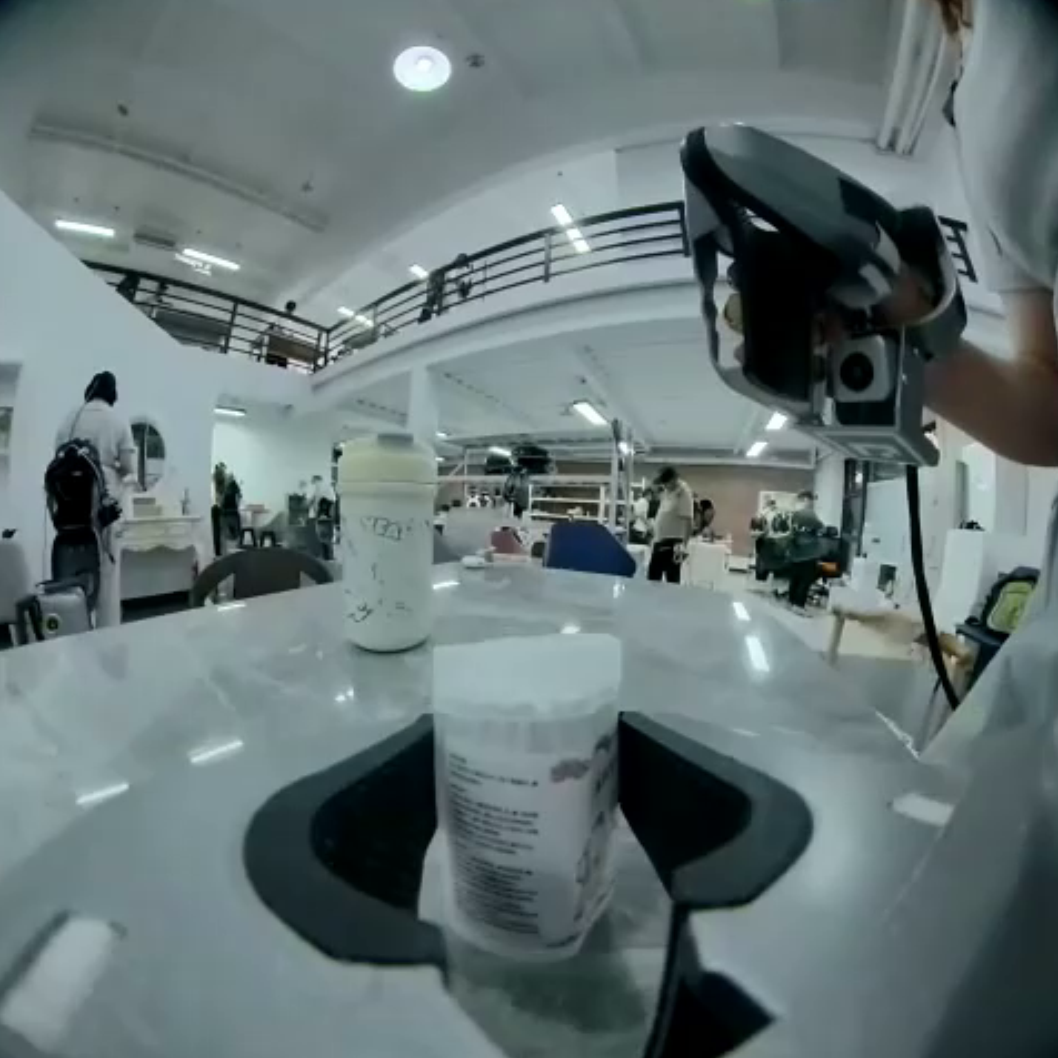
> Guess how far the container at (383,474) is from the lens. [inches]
It's about 10 inches away.
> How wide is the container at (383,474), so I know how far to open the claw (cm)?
8 centimetres or so.
